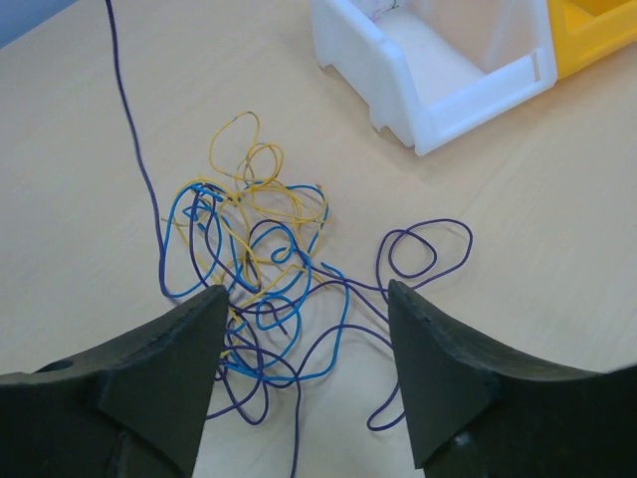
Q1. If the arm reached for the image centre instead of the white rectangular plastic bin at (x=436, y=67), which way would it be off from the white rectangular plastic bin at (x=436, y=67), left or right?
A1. left

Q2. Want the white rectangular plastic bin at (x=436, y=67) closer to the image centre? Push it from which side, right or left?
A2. right

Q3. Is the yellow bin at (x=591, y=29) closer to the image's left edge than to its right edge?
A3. no

